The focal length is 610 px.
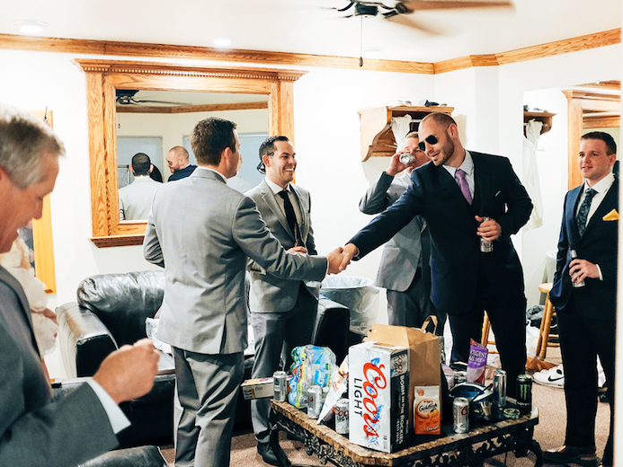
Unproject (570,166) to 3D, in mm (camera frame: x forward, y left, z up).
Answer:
(4622, -1979, 512)

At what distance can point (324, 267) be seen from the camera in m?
2.58

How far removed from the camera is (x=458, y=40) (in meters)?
4.35

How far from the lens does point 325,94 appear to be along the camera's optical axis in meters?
4.93

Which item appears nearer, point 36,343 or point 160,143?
point 36,343

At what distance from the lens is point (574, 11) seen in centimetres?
358

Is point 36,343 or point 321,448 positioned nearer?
point 36,343

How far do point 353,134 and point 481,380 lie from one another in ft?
9.92

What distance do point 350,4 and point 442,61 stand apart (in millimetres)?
2065

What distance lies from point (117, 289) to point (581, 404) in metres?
2.64

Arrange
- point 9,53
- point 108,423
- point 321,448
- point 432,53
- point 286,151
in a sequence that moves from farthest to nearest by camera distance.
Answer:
point 432,53 > point 9,53 > point 286,151 > point 321,448 > point 108,423

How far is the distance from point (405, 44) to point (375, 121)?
68 centimetres

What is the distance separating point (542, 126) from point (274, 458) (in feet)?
10.8

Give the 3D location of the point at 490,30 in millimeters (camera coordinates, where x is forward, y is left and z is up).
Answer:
(4044, -1194, 1353)

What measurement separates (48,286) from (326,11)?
2551mm

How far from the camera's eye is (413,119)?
507cm

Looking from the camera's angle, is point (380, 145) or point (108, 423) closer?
point (108, 423)

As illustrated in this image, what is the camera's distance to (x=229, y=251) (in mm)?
2278

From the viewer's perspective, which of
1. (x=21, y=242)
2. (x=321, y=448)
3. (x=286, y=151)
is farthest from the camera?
(x=286, y=151)

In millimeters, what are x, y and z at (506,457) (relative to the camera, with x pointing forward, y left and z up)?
(2952, -951, -1094)

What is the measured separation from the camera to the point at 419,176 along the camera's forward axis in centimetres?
279

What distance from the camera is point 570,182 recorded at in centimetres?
463

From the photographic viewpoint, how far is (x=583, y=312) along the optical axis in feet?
8.76
